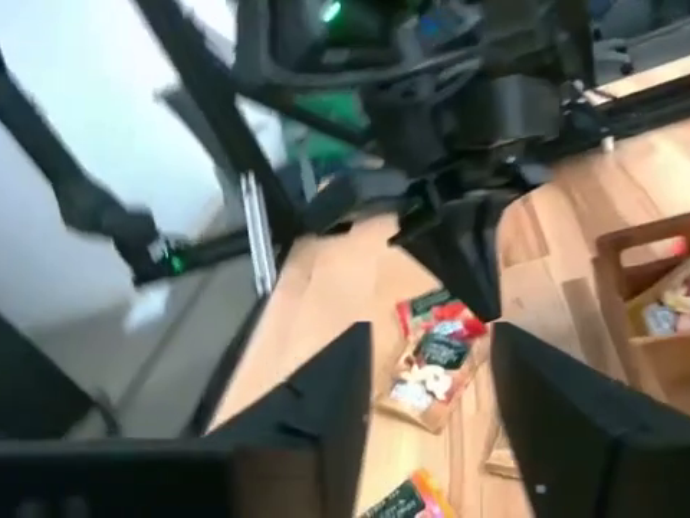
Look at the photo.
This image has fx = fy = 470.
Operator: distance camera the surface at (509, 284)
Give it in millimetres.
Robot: 396 mm
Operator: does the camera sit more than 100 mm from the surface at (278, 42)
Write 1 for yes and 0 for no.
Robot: 1
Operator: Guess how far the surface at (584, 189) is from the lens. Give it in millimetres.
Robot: 458 mm
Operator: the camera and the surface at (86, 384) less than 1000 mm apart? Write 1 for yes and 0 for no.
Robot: 0
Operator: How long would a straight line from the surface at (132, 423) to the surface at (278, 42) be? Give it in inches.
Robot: 87.1 in
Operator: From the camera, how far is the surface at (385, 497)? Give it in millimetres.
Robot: 288 mm
